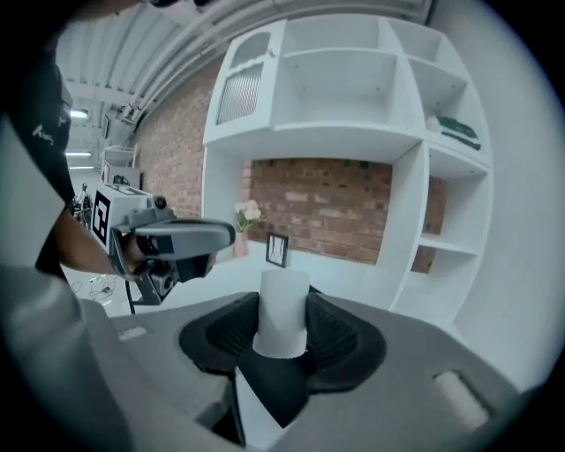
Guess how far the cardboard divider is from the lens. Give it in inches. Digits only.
Not in view
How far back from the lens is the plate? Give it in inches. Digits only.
Not in this picture
